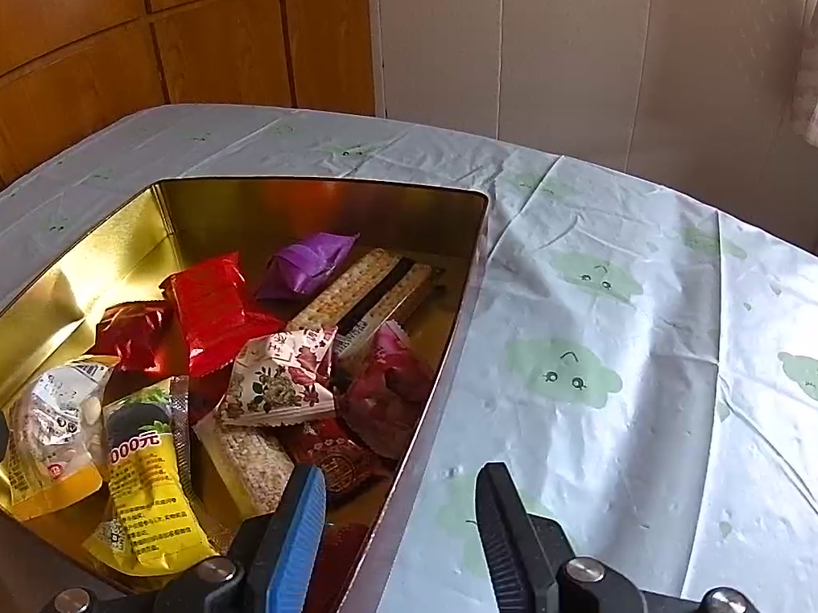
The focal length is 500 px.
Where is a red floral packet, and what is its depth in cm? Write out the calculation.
Location: (385, 400)
Edges: (365, 443), (411, 349)
Apparent size = sqrt((411 - 365)^2 + (443 - 349)^2) = 105 px
Actual size ≈ 4.8 cm
Depth = focal length * actual size / apparent size = 500 * 4.8 / 105 = 22.9 cm
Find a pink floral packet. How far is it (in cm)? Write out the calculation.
Location: (282, 371)
Edges: (230, 376), (328, 376)
Apparent size = 328 - 230 = 98 px
Actual size ≈ 4.3 cm
Depth = focal length * actual size / apparent size = 500 * 4.3 / 98 = 21.9 cm
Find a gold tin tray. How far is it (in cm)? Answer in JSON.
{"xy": [170, 225], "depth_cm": 37.9}
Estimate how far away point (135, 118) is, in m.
0.683
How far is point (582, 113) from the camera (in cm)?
116.8
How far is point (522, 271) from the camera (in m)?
0.314
